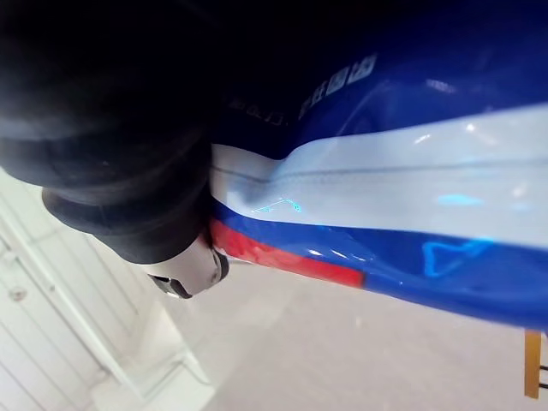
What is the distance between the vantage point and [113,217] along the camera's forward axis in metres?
0.071

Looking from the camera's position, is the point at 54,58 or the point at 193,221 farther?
the point at 193,221

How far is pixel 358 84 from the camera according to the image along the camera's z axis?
63mm

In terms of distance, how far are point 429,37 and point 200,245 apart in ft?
0.278

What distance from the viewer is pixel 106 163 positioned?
0.060 m

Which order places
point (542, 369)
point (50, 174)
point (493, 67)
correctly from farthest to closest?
point (542, 369), point (50, 174), point (493, 67)

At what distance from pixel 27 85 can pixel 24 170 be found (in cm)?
2.1

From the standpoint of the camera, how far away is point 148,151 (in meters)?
0.063

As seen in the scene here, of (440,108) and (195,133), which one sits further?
(195,133)

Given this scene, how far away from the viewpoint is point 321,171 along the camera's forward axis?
0.055 m

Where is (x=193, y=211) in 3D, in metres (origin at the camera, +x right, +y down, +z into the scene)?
(-0.022, -0.001, 0.078)

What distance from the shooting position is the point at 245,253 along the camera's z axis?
73 millimetres

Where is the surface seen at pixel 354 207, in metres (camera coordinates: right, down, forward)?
(0.017, -0.001, 0.051)

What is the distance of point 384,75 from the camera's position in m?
0.059

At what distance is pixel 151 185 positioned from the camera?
0.223 ft

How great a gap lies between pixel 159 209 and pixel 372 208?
0.054m

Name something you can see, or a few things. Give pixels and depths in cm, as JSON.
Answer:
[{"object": "tube", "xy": [385, 172], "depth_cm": 4.6}]
